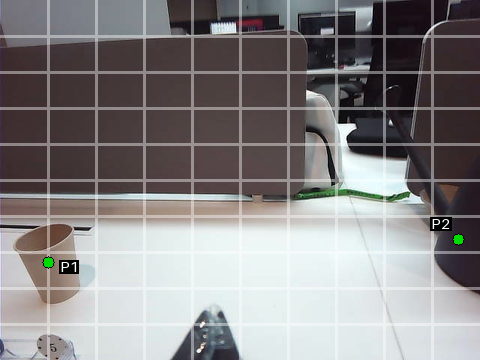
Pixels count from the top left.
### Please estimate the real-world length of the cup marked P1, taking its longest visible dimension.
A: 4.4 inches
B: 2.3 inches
A

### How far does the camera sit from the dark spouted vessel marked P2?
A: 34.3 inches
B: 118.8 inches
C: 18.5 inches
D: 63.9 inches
C

